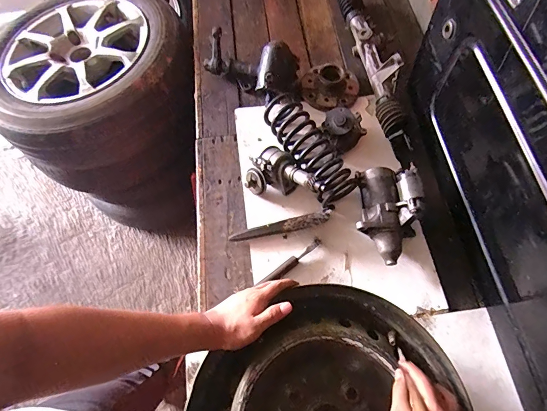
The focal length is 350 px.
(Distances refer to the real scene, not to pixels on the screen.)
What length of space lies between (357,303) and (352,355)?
0.07 meters

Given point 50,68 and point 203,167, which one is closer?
point 203,167

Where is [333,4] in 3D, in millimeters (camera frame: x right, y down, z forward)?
(170, -563, 997)

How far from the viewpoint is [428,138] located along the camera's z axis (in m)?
0.76

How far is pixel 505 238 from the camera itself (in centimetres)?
71.0

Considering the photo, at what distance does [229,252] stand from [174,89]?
1.566 ft

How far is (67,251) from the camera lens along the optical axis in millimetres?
1410

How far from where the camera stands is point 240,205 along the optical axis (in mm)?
763

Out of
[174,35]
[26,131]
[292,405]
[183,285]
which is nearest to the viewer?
[292,405]

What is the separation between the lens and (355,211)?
0.73 meters

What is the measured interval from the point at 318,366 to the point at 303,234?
11.21 inches

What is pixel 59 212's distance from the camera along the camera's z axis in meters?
1.48

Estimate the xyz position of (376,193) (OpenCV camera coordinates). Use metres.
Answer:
(0.201, -0.023, 0.693)

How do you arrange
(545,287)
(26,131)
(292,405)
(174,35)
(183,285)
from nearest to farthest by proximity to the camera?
(292,405)
(545,287)
(26,131)
(174,35)
(183,285)

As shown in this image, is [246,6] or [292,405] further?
[246,6]

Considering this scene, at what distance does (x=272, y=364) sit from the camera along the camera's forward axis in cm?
49.5

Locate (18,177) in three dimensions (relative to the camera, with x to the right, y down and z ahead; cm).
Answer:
(-109.0, -12.1, 151.7)

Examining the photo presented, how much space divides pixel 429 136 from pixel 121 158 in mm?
775

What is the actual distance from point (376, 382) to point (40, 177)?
1.57m

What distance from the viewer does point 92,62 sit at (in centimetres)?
94.1

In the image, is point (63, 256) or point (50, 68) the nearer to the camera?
point (50, 68)

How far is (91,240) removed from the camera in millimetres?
1430

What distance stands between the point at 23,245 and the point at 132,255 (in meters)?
0.44
